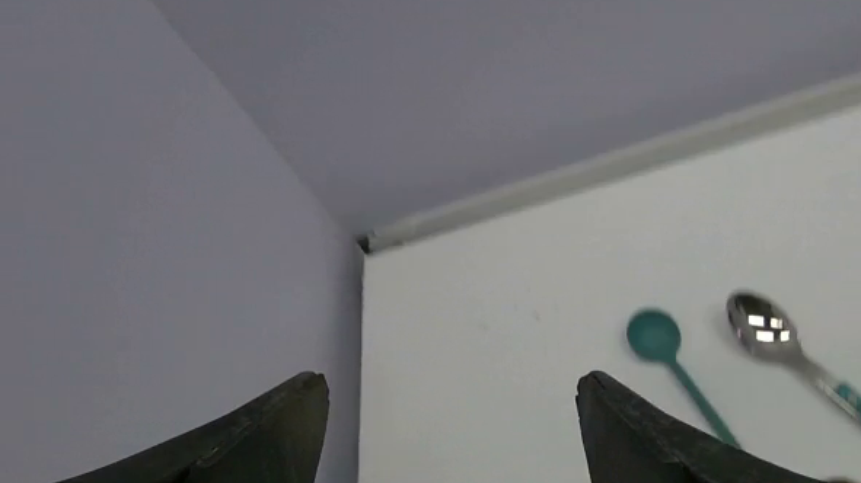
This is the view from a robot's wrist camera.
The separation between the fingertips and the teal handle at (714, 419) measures 33.2 cm.
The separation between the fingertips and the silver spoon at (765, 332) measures 35.2 cm.
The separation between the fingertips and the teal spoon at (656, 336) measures 34.5 cm.
